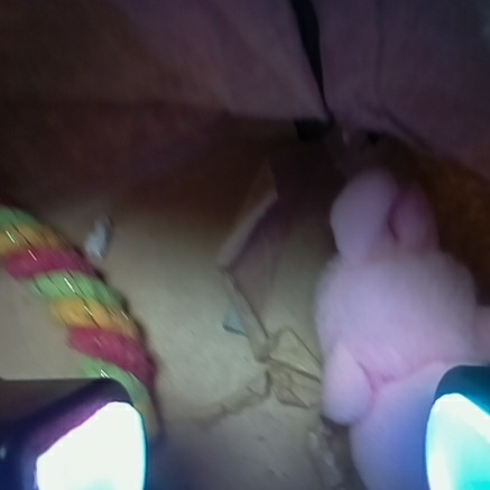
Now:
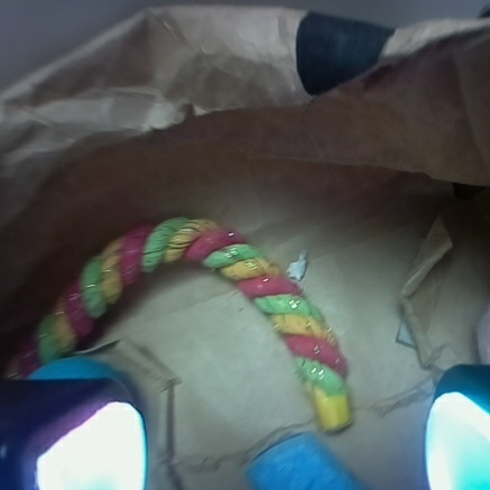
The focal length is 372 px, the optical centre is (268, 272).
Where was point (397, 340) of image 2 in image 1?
[225, 326]
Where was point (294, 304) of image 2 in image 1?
[70, 286]
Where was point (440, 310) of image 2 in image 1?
[277, 282]
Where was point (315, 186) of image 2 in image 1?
[117, 132]
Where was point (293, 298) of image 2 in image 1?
[69, 279]
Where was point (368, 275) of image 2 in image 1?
[189, 243]
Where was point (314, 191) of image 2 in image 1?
[117, 138]
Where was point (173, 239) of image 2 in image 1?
out of view
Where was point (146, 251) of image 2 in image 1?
out of view
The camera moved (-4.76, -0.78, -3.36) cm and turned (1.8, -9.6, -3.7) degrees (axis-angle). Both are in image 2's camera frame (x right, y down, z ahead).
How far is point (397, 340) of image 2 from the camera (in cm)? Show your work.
Same point in image 1: (225, 326)
Lens distortion: small
Corrected for the turn = (225, 326) rotated by (-1.8, 9.6, 3.7) degrees = (284, 337)
Parallax in x = 284 − 397 = -113 px
Pixels from centre = 284 − 268 = 16 px
Depth = (focal length × move right − pixels from centre × move ahead) ÷ parallax = (372 × (-4.76) − 16 × (-3.36)) ÷ (-113) = (-1770.72 − (-53.76)) ÷ (-113) = -1716.96 ÷ (-113) = 15.2 cm
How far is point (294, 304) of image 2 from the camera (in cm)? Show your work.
Same point in image 1: (70, 286)
Lens distortion: small
Corrected for the turn = (70, 286) rotated by (-1.8, 9.6, 3.7) degrees = (143, 286)
Parallax in x = 143 − 294 = -151 px
Pixels from centre = 143 − 268 = -125 px
Depth = (focal length × move right − pixels from centre × move ahead) ÷ parallax = (372 × (-4.76) − (-125) × (-3.36)) ÷ (-151) = (-1770.72 − 420) ÷ (-151) = -2190.72 ÷ (-151) = 14.5 cm
